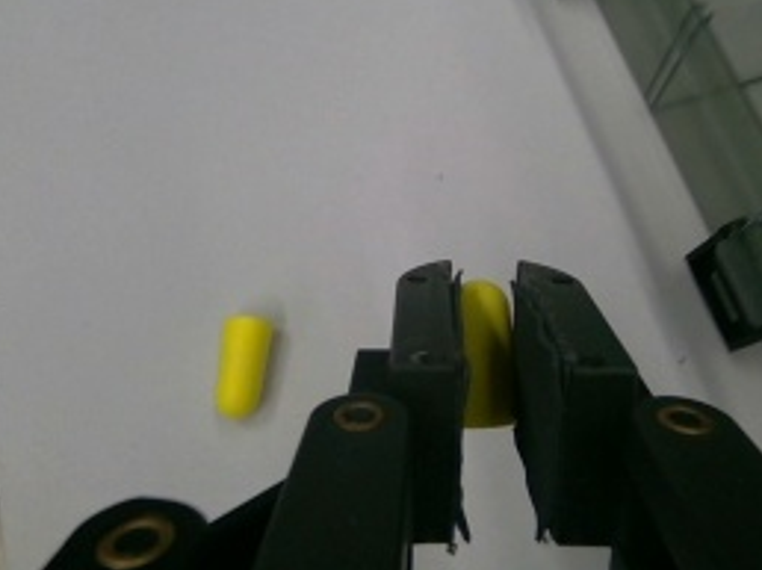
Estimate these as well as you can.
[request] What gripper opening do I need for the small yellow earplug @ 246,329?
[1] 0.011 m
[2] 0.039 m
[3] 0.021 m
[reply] 1
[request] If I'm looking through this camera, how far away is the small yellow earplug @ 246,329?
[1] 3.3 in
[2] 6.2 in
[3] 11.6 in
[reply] 2
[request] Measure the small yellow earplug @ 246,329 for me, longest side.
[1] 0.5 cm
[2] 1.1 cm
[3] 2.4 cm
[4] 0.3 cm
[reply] 3
